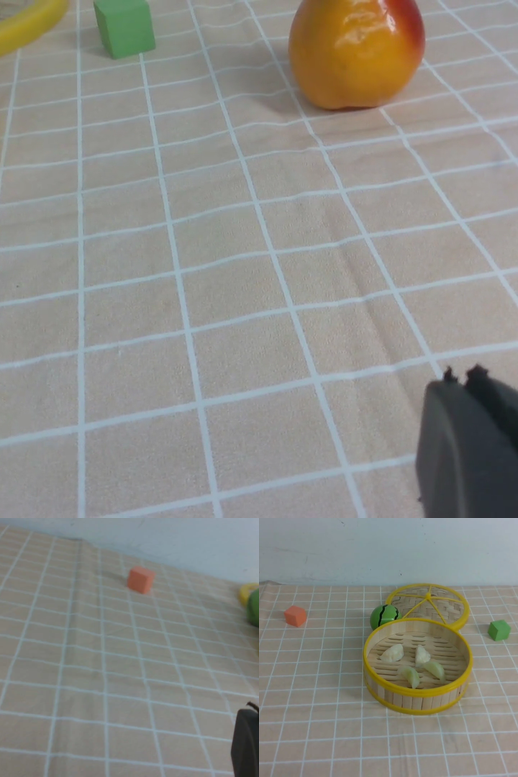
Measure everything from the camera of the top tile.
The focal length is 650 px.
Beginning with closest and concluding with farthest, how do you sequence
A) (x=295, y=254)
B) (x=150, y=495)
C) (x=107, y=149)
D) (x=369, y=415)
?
(x=150, y=495), (x=369, y=415), (x=295, y=254), (x=107, y=149)

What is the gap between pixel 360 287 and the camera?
0.308 metres

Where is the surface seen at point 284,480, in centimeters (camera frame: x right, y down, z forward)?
(0.9, 8.1, 23.8)

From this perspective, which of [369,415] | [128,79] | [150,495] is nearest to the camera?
[150,495]

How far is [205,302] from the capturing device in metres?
0.306

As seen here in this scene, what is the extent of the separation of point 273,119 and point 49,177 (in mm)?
146

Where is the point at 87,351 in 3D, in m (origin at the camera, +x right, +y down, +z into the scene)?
(-0.077, 0.042, 0.288)

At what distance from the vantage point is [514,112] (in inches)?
16.32

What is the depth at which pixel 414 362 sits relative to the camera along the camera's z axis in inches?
10.86

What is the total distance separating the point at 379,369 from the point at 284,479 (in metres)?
0.063

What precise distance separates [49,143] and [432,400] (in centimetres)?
36.7

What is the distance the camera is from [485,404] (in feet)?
0.332

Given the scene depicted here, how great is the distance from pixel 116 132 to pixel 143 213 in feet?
0.296

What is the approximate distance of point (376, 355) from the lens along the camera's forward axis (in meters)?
0.280

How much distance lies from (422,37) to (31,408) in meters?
0.306

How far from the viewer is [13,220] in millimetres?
360

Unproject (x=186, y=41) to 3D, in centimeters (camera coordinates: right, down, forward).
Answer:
(-5.8, -17.2, 51.7)

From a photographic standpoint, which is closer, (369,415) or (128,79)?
(369,415)

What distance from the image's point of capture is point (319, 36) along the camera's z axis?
38.1 cm

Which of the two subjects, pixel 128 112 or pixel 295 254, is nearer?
pixel 295 254

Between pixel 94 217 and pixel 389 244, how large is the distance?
159mm

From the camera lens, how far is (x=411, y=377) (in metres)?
0.271

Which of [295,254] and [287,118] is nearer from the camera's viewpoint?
[295,254]
